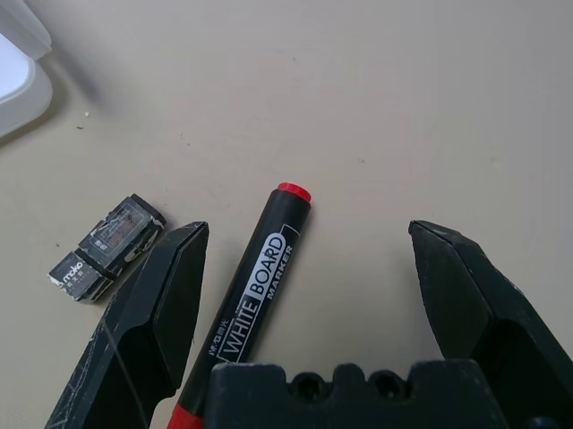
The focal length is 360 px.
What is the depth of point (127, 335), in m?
0.073
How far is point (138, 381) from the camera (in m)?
0.076
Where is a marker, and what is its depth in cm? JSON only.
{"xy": [252, 294], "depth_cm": 12.8}
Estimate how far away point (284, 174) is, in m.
0.160
